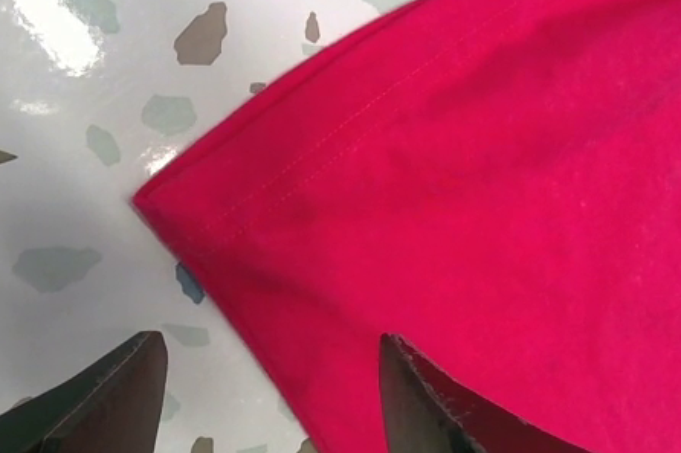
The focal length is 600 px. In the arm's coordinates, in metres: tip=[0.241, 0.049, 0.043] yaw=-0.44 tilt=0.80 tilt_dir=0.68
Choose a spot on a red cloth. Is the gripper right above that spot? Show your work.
Red cloth: at (522, 177)
Where the gripper would land: (226, 312)
Offset right in the image ≈ 0.115 m
Offset up in the image ≈ 0.040 m
Image right, in the arm's axes = (cos(yaw), sin(yaw)) = (cos(-0.44), sin(-0.44)) = (0.905, -0.426)
Image up, in the arm's axes = (-sin(yaw), cos(yaw)) = (0.426, 0.905)
Move = offset right * image right + offset up * image up = 0.115 * (0.905, -0.426) + 0.040 * (0.426, 0.905) = (0.121, -0.013) m
Goal = tip + move = (0.241, 0.049) + (0.121, -0.013) = (0.362, 0.036) m
Distance to move = sqrt(0.121^2 + (-0.013)^2) = 0.122 m
Lined up (within 0.02 m)? 0.122 >= 0.02, so no
